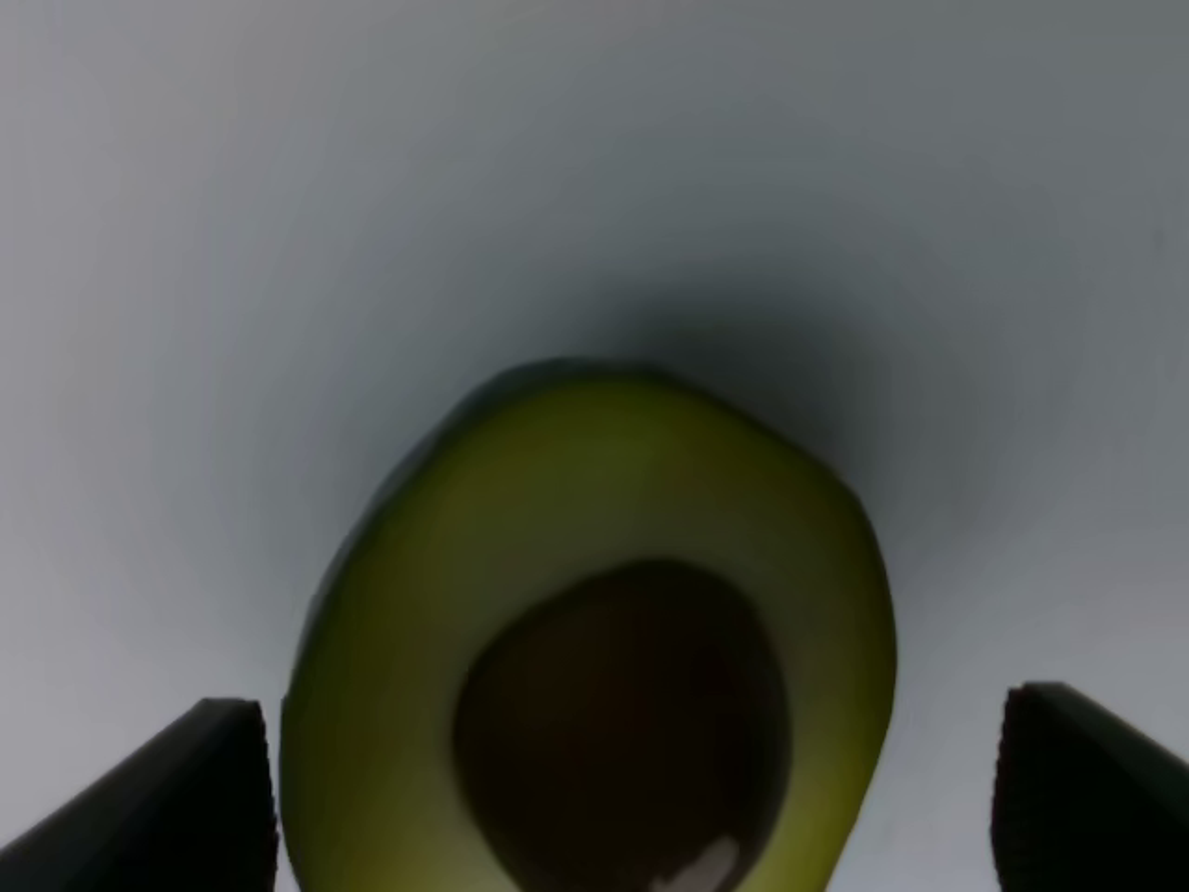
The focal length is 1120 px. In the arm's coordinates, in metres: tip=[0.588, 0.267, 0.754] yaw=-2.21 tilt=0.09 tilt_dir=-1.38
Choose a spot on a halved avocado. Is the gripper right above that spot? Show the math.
Halved avocado: pixel (595, 651)
Spot straight below the gripper: (635, 728)
Error right in the image ~ -0.005 m
Error up in the image ~ 0.018 m
Image right, in the arm's axes = (cos(yaw), sin(yaw)) = (cos(-2.21), sin(-2.21)) = (-0.597, -0.803)
Image up, in the arm's axes = (-sin(yaw), cos(yaw)) = (0.803, -0.597)
Move = error right * image right + error up * image up = -0.005 * (-0.597, -0.803) + 0.018 * (0.803, -0.597) = (0.017, -0.007) m
New position = tip + move = (0.588, 0.267) + (0.017, -0.007) = (0.605, 0.260) m
Distance to move = sqrt(0.017**2 + (-0.007)**2) = 0.018 m
Lined up (within 0.02 m)? 0.018 < 0.02, so yes
